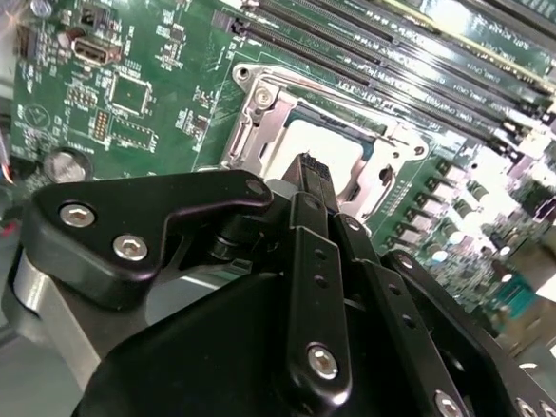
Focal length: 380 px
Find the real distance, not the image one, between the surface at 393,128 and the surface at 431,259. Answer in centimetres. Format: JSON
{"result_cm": 9.0}
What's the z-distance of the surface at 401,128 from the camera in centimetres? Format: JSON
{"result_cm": 18.2}
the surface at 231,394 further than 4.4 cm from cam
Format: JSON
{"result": true}
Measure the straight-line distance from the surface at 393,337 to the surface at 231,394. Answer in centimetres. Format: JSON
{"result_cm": 3.7}
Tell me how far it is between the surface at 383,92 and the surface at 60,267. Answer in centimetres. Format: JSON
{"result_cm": 15.1}
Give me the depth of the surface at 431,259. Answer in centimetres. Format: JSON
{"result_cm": 22.6}
